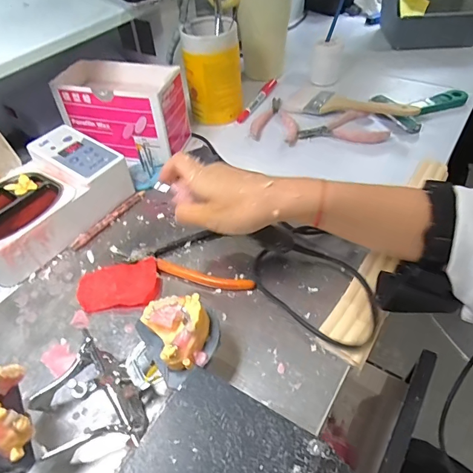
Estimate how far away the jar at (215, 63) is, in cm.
59.2
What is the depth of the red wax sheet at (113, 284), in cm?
40.3
